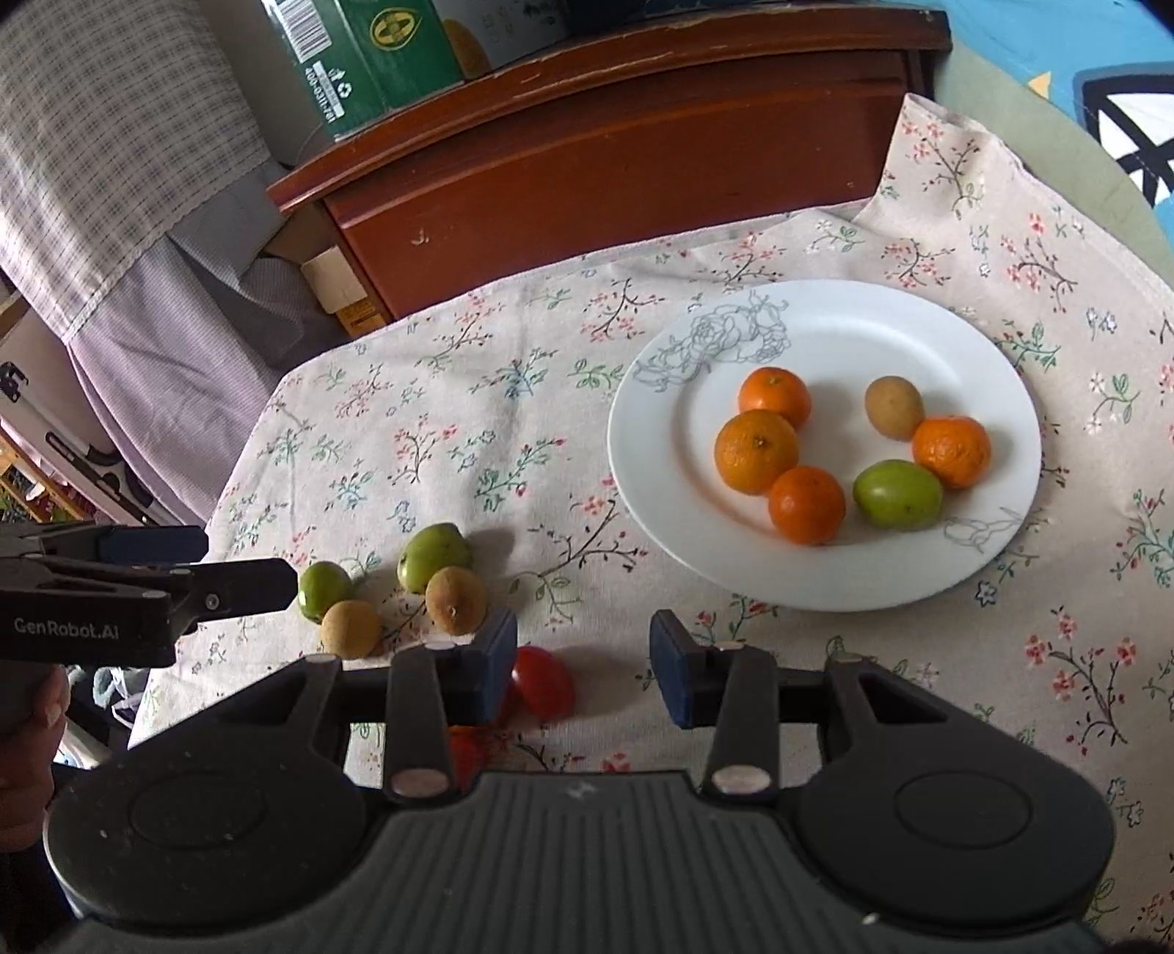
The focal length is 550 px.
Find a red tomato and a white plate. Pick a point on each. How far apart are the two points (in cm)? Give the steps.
Red tomato: pixel (544, 681), depth ≈ 19.0 cm
White plate: pixel (918, 588), depth ≈ 16.4 cm
Difference across the image ≈ 13.6 cm
Depth difference = 19.0 - 16.4 = 2.6 cm
Total distance = √(difference across the image² + depth difference²) = √(13.6² + 2.6²) = 13.8 cm
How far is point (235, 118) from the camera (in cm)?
45.9
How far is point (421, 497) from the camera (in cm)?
29.6
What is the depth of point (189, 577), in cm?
13.9
